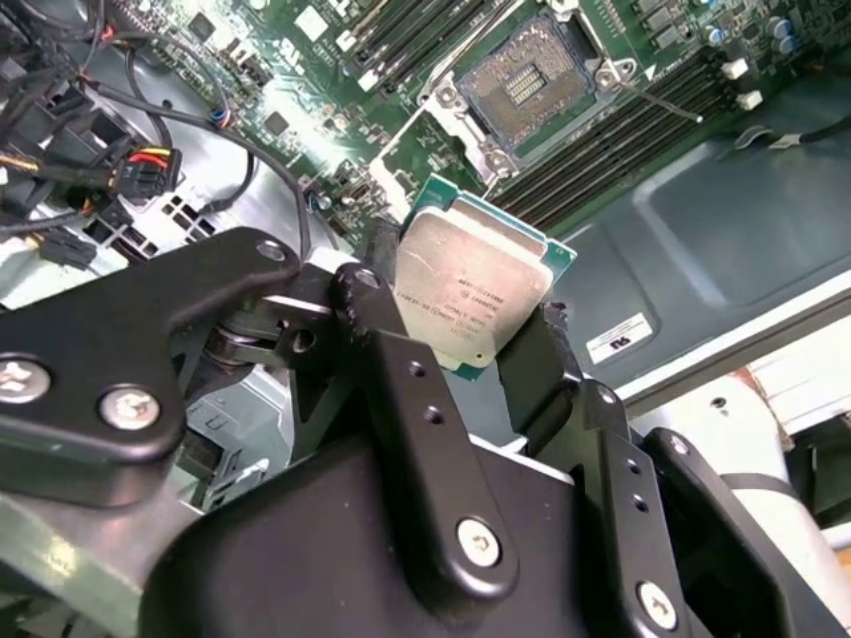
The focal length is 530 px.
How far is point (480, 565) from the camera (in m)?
0.06
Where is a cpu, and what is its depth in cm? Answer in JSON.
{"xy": [472, 285], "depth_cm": 14.3}
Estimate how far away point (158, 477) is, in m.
0.06
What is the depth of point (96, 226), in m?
0.27
